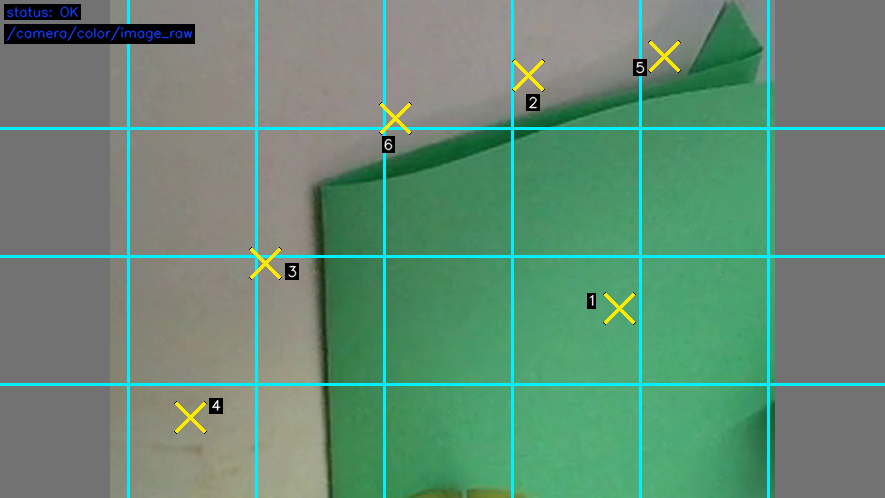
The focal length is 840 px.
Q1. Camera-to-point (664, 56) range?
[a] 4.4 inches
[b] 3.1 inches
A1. [a]

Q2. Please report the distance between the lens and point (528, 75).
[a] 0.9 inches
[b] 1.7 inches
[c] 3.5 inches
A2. [c]

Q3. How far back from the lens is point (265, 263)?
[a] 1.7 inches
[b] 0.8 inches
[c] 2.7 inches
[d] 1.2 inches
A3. [c]

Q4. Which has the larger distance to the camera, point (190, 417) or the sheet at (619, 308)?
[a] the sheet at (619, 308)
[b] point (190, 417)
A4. [a]

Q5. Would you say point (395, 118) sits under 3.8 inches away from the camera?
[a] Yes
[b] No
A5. [a]

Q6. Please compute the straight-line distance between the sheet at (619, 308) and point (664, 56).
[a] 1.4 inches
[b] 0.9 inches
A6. [a]

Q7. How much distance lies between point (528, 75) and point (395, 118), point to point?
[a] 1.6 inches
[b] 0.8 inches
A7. [b]

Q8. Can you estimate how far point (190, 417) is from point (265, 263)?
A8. 0.5 inches

